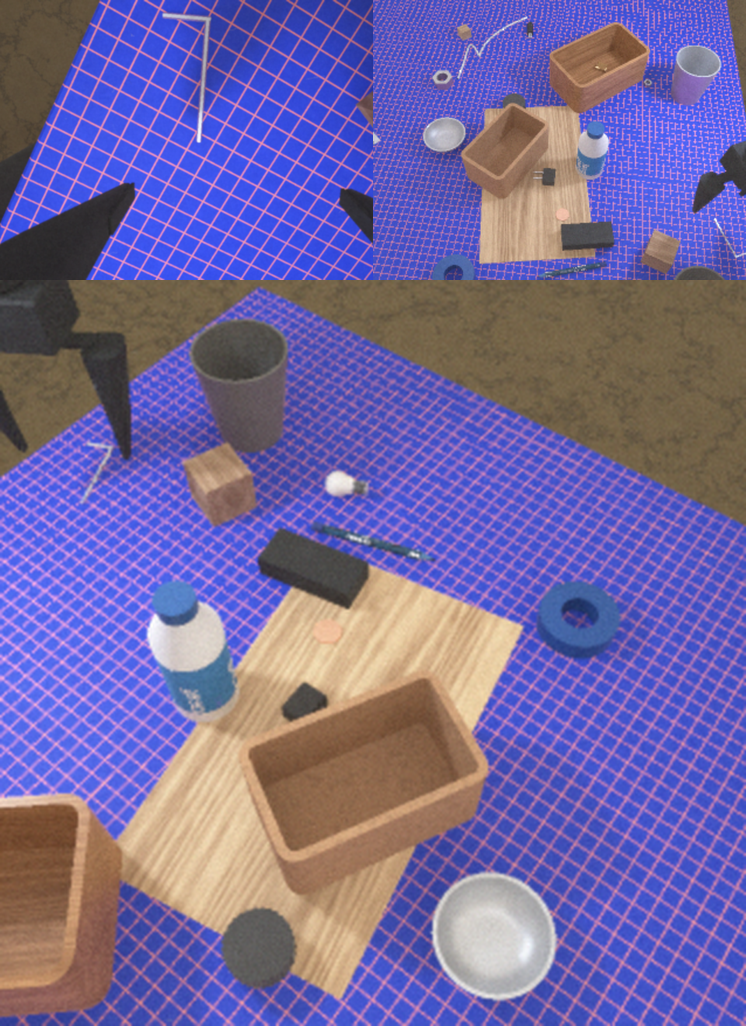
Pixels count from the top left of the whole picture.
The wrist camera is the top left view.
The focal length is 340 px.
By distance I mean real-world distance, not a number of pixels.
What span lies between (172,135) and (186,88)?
0.032m

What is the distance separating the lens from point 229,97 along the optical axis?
0.697ft

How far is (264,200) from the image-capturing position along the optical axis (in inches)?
9.06

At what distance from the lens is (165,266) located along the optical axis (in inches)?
9.69

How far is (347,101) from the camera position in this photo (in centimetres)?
21.0

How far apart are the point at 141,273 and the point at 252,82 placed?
15.8 cm

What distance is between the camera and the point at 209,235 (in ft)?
0.782

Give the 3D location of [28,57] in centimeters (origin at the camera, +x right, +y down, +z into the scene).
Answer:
(-48.2, -25.4, 106.5)

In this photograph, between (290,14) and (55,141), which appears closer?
(290,14)

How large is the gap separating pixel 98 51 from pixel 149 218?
0.379ft

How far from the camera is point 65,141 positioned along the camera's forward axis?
0.735ft

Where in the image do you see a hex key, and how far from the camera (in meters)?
(204, 61), 0.204 meters

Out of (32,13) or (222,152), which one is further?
(32,13)

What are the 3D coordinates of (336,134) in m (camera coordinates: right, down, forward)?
(0.099, -0.004, 0.216)

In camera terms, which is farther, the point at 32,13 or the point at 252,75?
the point at 32,13

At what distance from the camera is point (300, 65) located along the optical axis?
8.09 inches

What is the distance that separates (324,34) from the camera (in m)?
0.200

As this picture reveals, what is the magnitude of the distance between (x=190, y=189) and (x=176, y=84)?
0.234 ft
